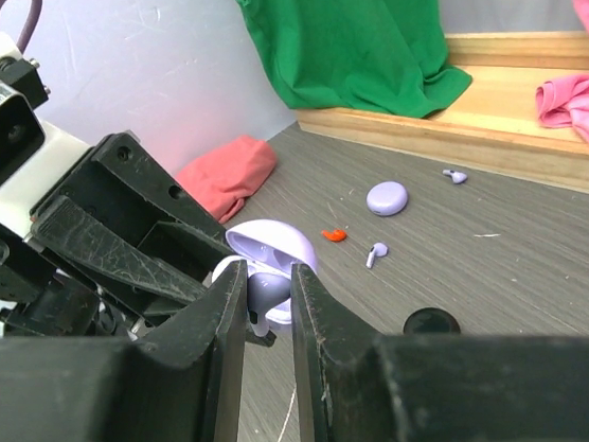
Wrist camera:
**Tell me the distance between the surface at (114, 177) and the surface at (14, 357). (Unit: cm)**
19.6 centimetres

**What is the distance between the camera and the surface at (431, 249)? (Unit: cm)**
45.5 centimetres

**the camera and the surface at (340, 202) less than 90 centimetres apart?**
Yes

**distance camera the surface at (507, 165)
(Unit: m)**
0.482 metres

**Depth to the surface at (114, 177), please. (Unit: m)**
0.211 metres

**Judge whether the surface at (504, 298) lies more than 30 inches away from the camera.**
No

